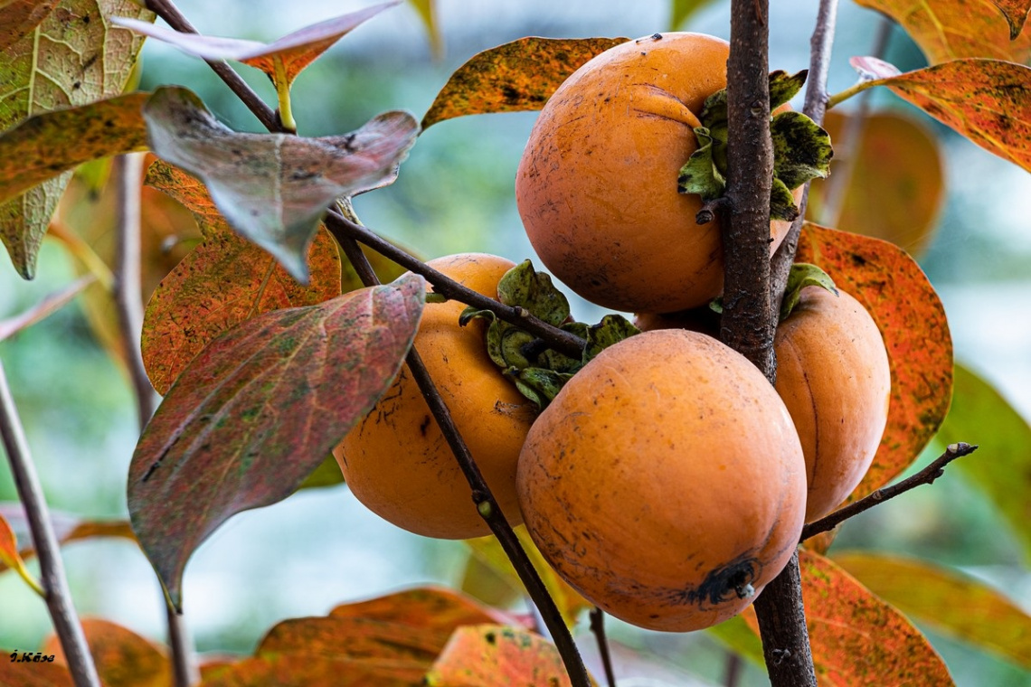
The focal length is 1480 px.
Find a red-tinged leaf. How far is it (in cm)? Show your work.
Pixel: (264, 414)
Opposite edges: (134, 529), (415, 275)
Apparent size = √((415 - 134)² + (529 - 275)²) = 379 px
True size ≈ 8.5 cm
Depth = focal length × true size / apparent size = 1480 × 8.5 / 379 = 33.2 cm
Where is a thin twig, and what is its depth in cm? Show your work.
Pixel: (890, 492)
Opposite edges: (801, 539), (977, 446)
Apparent size = √((977 - 801)² + (539 - 446)²) = 199 px
True size ≈ 5.2 cm
Depth = focal length × true size / apparent size = 1480 × 5.2 / 199 = 38.7 cm
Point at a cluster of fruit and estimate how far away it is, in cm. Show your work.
Pixel: (657, 397)
Opposite edges: (619, 46), (648, 627)
Apparent size = √((648 - 619)² + (627 - 46)²) = 582 px
True size ≈ 14.6 cm
Depth = focal length × true size / apparent size = 1480 × 14.6 / 582 = 37.1 cm
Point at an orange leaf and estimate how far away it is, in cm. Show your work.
Pixel: (901, 338)
Opposite edges: (864, 237), (920, 451)
Apparent size = √((920 - 864)² + (451 - 237)²) = 221 px
True size ≈ 7.1 cm
Depth = focal length × true size / apparent size = 1480 × 7.1 / 221 = 47.5 cm
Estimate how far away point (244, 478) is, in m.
0.32
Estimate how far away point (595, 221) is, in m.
0.37
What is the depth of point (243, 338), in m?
0.36
